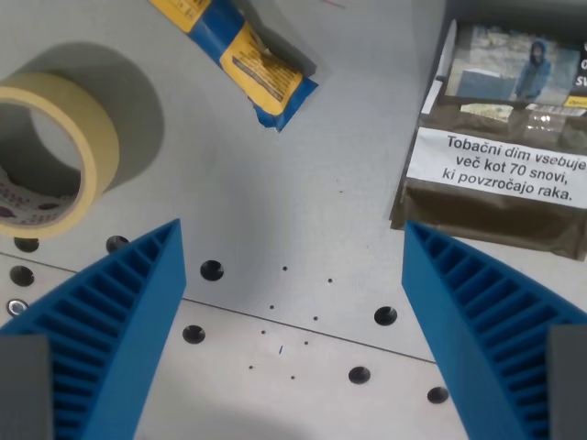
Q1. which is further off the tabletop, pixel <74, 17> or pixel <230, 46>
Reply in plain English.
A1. Pixel <230, 46> is higher.

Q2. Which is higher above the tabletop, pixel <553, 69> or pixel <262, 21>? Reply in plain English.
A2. It's pixel <553, 69>.

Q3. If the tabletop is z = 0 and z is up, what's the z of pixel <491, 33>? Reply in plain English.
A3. It's 0.027m up.

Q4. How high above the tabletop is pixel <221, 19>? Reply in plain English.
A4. Its height is 0.031m.

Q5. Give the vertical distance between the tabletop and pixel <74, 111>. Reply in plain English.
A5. Its height is 0.037m.

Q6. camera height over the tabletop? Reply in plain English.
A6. The camera is at 0.366m.

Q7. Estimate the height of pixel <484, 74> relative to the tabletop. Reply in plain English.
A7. Its height is 0.027m.

